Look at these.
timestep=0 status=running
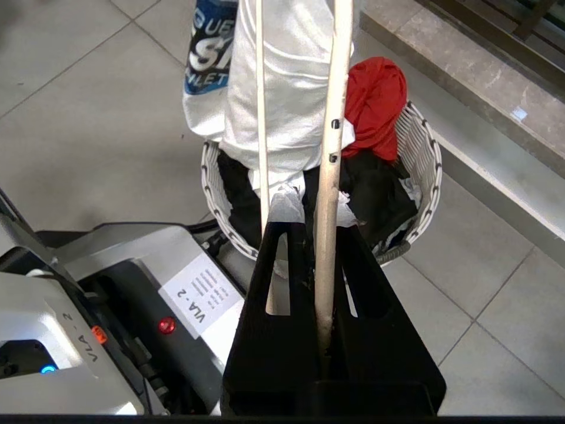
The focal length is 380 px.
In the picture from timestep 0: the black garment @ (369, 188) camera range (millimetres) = 576
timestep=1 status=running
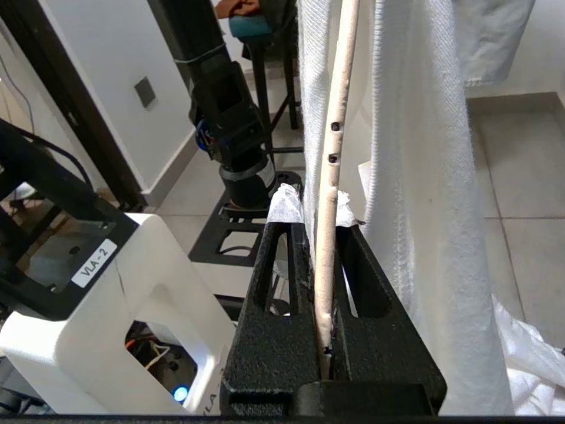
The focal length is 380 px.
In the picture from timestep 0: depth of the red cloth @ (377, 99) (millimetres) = 575
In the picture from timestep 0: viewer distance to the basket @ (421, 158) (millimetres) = 629
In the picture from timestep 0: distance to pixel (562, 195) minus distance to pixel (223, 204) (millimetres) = 143
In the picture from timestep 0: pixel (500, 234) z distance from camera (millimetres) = 895
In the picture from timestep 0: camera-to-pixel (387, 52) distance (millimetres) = 792
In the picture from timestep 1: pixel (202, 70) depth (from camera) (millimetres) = 495
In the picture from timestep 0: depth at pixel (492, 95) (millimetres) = 694
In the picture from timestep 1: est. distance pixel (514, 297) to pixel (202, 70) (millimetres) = 897
